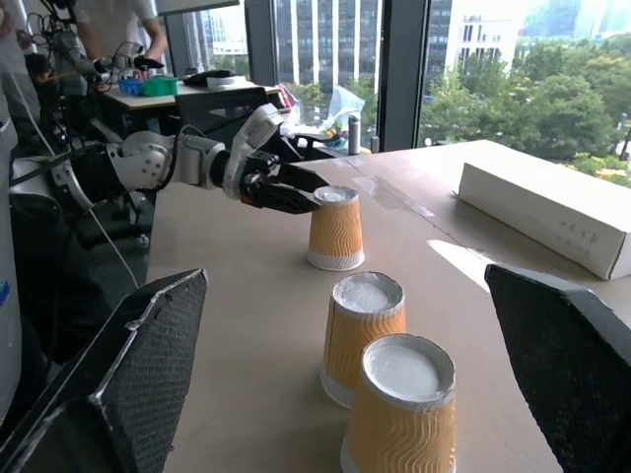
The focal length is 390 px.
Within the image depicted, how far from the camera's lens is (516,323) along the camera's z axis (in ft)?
0.286

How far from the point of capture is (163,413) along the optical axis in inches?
2.84

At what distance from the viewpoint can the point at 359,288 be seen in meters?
0.298

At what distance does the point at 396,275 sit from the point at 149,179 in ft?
1.036

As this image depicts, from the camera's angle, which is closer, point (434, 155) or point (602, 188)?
point (602, 188)

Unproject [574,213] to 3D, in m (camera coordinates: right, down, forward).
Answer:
(0.310, -0.030, 0.453)

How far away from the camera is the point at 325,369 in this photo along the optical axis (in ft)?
1.009

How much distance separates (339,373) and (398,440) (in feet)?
0.282

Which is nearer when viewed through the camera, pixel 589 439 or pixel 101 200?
pixel 589 439

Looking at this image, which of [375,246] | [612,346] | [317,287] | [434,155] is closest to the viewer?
[612,346]

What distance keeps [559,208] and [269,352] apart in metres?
0.388

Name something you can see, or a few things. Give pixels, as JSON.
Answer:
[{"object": "person", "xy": [108, 26]}]

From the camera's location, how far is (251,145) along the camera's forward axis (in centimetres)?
45.7

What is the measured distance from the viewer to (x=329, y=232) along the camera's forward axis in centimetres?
45.1

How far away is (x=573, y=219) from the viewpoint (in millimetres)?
455

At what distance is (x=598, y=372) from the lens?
64 millimetres

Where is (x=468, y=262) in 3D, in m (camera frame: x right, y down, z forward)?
(0.191, 0.029, 0.473)

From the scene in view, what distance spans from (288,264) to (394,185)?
1.053 ft
